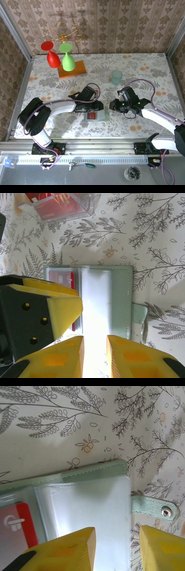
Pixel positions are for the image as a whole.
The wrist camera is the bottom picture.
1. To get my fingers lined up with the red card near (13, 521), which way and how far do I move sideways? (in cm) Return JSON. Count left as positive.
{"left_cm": 6}
